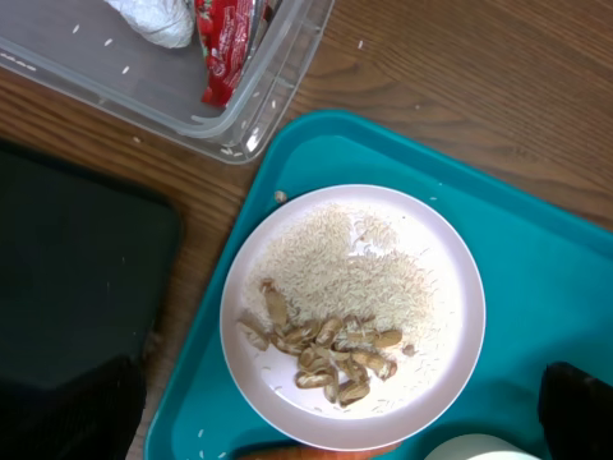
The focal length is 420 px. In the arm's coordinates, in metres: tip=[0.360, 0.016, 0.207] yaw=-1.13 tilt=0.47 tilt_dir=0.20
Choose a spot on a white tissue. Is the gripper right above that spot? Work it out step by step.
White tissue: at (158, 18)
Going straight down, the gripper lands at: (306, 279)
Gap right in the picture ≈ -0.094 m
Gap up in the picture ≈ 0.162 m
Picture right, in the arm's axes = (cos(yaw), sin(yaw)) = (cos(-1.13), sin(-1.13)) = (0.427, -0.904)
Picture up, in the arm's axes = (-sin(yaw), cos(yaw)) = (0.904, 0.427)
Move = gap right · picture right + gap up · picture up = -0.094 · (0.427, -0.904) + 0.162 · (0.904, 0.427) = (0.106, 0.154) m
New position = tip + move = (0.360, 0.016) + (0.106, 0.154) = (0.466, 0.170) m
Distance to move = √(0.106² + 0.154²) = 0.187 m
Lined up (within 0.02 m)? 0.187 ≥ 0.02, so no
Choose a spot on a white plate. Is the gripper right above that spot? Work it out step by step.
White plate: at (295, 409)
Going straight down, the gripper lands at: (306, 279)
Gap right in the picture ≈ -0.006 m
Gap up in the picture ≈ -0.095 m
Picture right, in the arm's axes = (cos(yaw), sin(yaw)) = (cos(-1.13), sin(-1.13)) = (0.427, -0.904)
Picture up, in the arm's axes = (-sin(yaw), cos(yaw)) = (0.904, 0.427)
Move = gap right · picture right + gap up · picture up = -0.006 · (0.427, -0.904) + (-0.095) · (0.904, 0.427) = (-0.088, -0.035) m
New position = tip + move = (0.360, 0.016) + (-0.088, -0.035) = (0.272, -0.019) m
Distance to move = √((-0.088)² + (-0.035)²) = 0.095 m
Lined up (within 0.02 m)? 0.095 ≥ 0.02, so no
